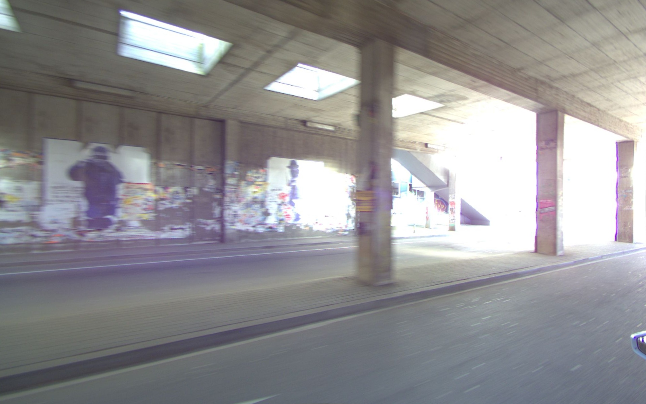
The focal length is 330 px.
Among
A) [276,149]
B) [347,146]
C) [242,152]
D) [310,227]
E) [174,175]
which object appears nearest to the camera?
[174,175]

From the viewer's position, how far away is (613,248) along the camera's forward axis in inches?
427

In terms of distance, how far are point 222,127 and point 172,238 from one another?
4322mm

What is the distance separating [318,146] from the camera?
49.1 feet

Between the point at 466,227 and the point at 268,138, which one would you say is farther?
the point at 466,227

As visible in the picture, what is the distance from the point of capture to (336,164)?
1556 cm

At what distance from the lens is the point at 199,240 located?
12.1 metres

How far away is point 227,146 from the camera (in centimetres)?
1241

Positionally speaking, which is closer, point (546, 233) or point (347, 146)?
point (546, 233)

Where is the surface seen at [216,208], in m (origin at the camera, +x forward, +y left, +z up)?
(12.45, 4.11, -0.15)

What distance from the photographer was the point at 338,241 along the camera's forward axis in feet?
44.2

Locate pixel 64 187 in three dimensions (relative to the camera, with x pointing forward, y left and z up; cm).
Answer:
(991, 781, 50)

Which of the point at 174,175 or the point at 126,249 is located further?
the point at 174,175

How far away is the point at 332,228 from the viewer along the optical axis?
15461mm

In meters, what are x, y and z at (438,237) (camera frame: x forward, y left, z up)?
(15.56, -5.33, -1.47)

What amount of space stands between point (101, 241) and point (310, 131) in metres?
8.70

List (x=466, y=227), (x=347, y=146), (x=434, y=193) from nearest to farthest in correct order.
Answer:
(x=347, y=146)
(x=466, y=227)
(x=434, y=193)

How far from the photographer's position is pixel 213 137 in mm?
12361

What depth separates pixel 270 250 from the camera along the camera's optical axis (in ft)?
34.6

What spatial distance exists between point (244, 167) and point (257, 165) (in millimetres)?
518

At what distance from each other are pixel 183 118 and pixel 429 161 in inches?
550

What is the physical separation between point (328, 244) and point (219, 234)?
4108 mm

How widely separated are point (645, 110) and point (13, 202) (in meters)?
20.6
